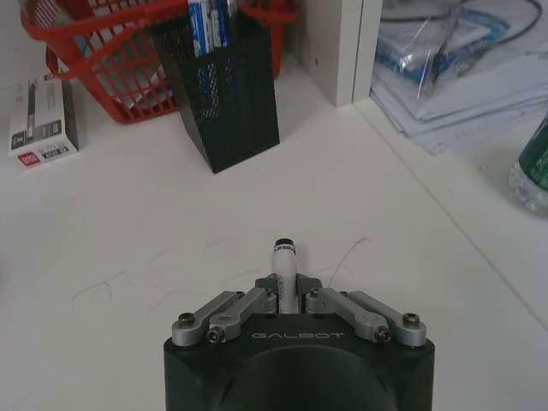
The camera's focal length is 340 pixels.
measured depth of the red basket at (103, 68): 0.299 m.
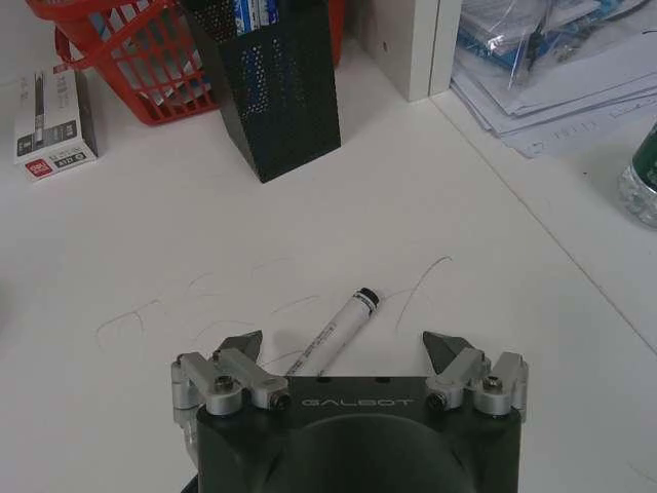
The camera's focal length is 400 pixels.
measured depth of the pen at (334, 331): 0.224 m.
